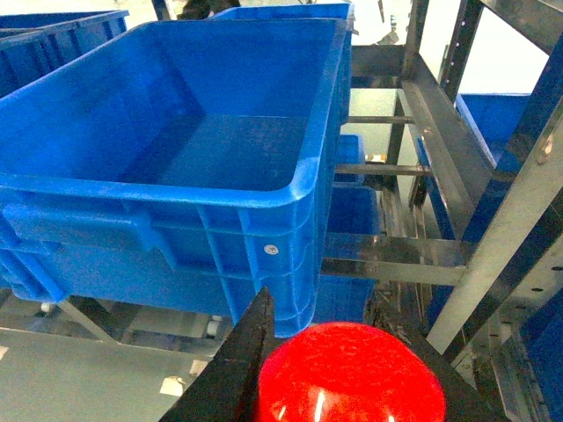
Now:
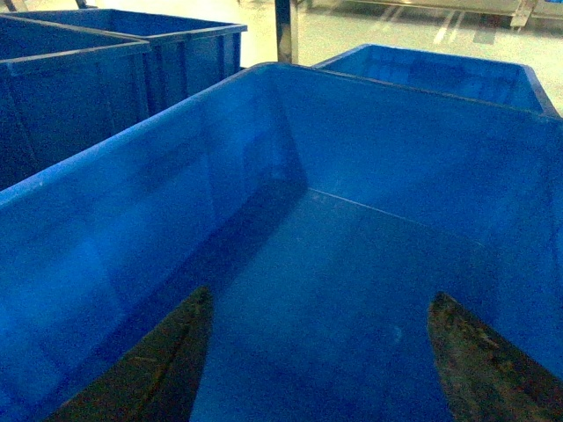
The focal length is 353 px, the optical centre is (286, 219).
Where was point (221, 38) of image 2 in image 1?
[107, 23]
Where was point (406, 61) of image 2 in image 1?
[266, 14]
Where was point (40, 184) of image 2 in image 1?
[16, 97]
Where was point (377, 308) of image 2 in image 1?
[261, 165]
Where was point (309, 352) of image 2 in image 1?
hidden
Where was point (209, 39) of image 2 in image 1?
[97, 25]
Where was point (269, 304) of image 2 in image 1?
[190, 180]
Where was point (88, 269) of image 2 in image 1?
[59, 160]
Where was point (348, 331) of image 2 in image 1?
[244, 180]
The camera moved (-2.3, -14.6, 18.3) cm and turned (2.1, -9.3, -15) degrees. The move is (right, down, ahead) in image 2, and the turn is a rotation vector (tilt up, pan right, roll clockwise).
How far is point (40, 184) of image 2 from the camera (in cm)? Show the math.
Match in image 1: (16, 97)
Lens distortion: small
Without the rotation = (16, 97) rotated by (-2.1, 9.3, 15) degrees = (133, 70)
Disparity in y = 70 - 184 = -114 px
Pixels from centre = 70 - 219 = -149 px
Depth = (focal length * move down - pixels from centre * move ahead) / disparity = (353 * (-14.6) - (-149) * 18.3) / (-114) = (-5153.8 - (-2726.7)) / (-114) = -2427.1 / (-114) = 21.3 cm
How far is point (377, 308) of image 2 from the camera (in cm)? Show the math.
Match in image 1: (261, 165)
Lens distortion: small
Without the rotation = (261, 165) rotated by (-2.1, 9.3, 15) degrees = (331, 181)
Disparity in y = 181 - 308 = -127 px
Pixels from centre = 181 - 219 = -38 px
Depth = (focal length * move down - pixels from centre * move ahead) / disparity = (353 * (-14.6) - (-38) * 18.3) / (-127) = (-5153.8 - (-695.4)) / (-127) = -4458.4 / (-127) = 35.1 cm
